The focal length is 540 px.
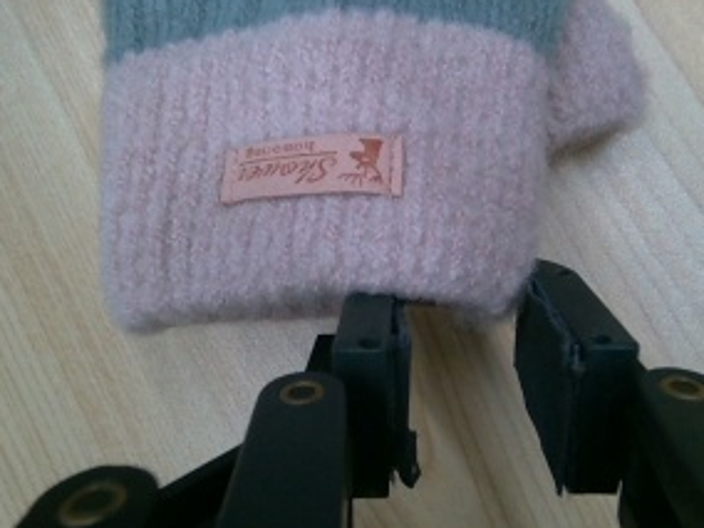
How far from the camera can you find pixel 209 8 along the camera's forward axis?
0.12m

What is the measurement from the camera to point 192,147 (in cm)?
11.3

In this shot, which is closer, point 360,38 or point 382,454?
point 382,454

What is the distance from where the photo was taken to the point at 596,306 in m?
0.08

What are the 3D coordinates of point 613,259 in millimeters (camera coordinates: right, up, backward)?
(60, 1, -118)

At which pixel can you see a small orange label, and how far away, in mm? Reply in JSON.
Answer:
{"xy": [313, 167], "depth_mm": 104}

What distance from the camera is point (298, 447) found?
2.36 inches

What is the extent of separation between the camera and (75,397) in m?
0.13

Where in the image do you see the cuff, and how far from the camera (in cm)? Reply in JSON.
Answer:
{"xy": [321, 216], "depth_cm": 10.4}

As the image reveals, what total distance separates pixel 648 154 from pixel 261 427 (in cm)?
10.5

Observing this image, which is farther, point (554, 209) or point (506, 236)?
point (554, 209)

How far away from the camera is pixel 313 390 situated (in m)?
0.07

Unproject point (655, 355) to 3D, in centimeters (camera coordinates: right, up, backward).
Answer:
(6.9, -2.1, -11.5)

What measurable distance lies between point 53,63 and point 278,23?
0.06 metres

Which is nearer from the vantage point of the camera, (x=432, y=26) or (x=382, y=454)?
(x=382, y=454)

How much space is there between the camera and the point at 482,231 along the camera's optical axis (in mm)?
102

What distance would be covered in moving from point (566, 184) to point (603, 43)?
0.03 m

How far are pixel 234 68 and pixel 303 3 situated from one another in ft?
0.06

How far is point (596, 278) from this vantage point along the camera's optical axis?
11.8cm
